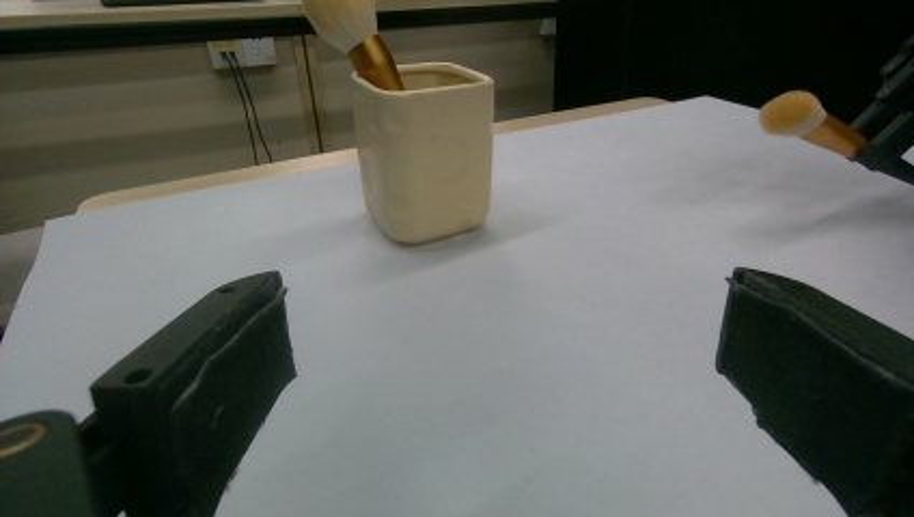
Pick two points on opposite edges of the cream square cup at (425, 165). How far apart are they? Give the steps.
Real span ~ 13.4 cm
Edge pixels: (421, 63), (429, 239)
Span in the image = sqrt((429 - 421)**2 + (239 - 63)**2) = 176 px
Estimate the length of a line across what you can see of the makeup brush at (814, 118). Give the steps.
Real span ~ 2.6 cm
Edge pixels: (808, 140), (820, 103)
Span in the image = sqrt((820 - 808)**2 + (140 - 103)**2) = 39 px
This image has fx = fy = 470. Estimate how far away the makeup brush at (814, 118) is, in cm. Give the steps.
Distance = focal length * real span / span in the image = 470 * 2.6 / 39 = 31.3 cm
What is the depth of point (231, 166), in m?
1.417
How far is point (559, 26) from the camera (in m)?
1.371
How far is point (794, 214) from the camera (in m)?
0.379
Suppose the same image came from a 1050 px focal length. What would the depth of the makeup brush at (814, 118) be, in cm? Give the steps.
Distance = focal length * real span / span in the image = 1050 * 2.6 / 39 = 70.0 cm
